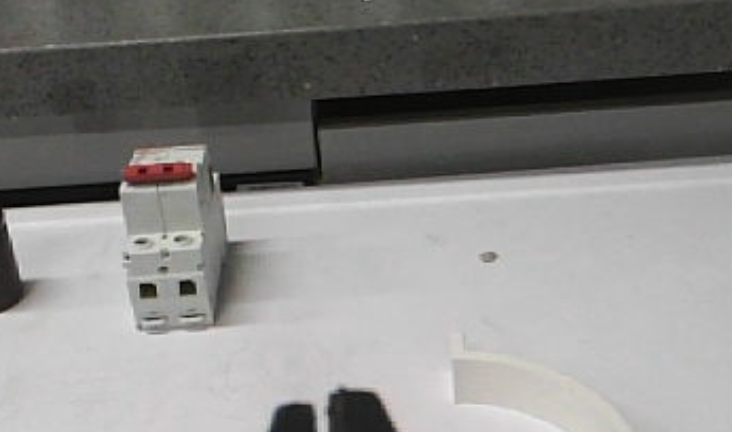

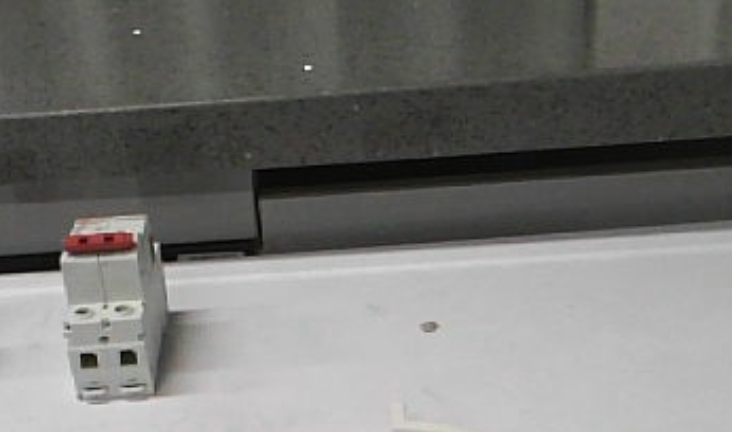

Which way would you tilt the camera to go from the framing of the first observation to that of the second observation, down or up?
up

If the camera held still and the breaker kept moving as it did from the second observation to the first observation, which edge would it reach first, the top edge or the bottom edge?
the top edge

